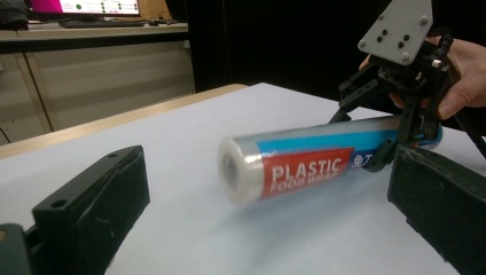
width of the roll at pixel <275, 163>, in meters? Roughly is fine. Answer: 0.05 m
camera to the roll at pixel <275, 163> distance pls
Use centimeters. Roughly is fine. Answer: 20 cm
